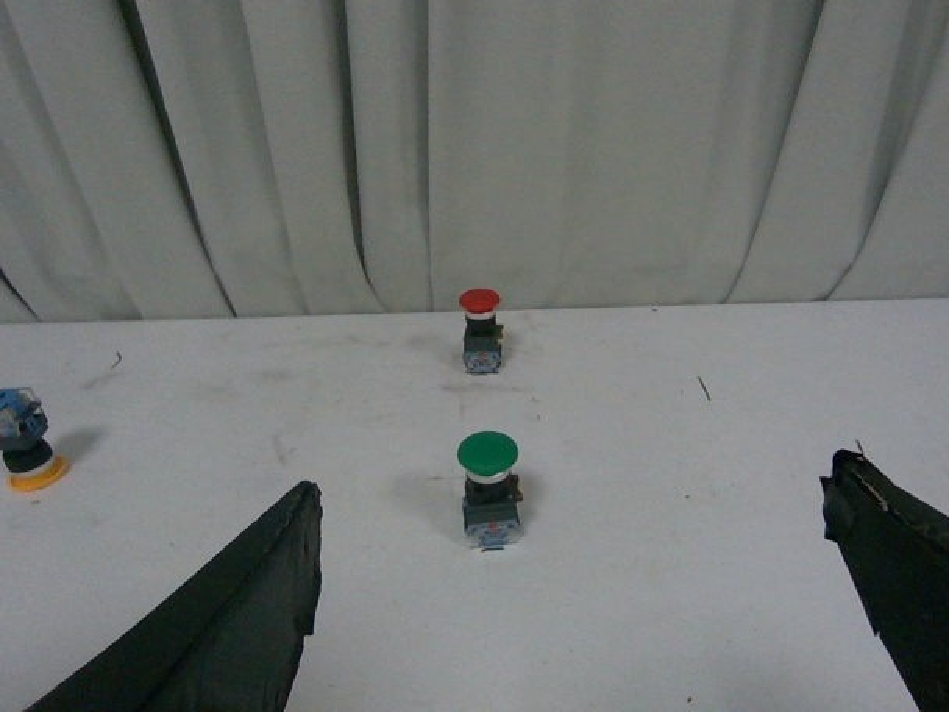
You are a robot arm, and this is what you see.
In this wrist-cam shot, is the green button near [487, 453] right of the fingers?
No.
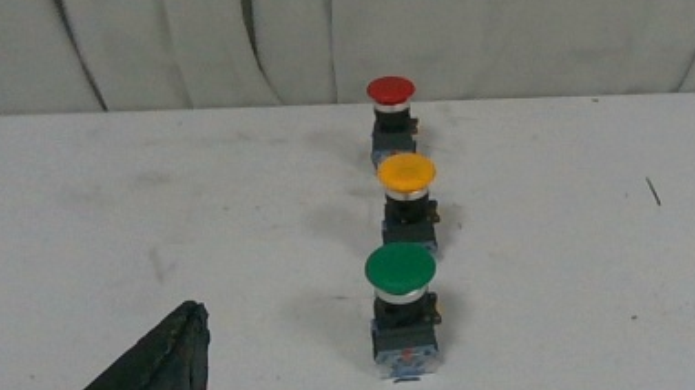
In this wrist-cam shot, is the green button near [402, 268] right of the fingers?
No.
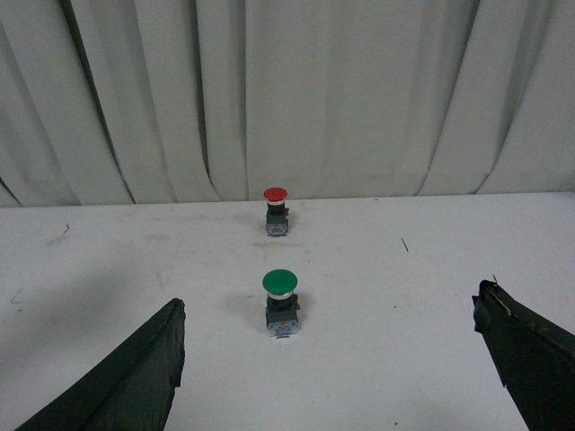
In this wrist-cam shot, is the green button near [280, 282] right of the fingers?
No.
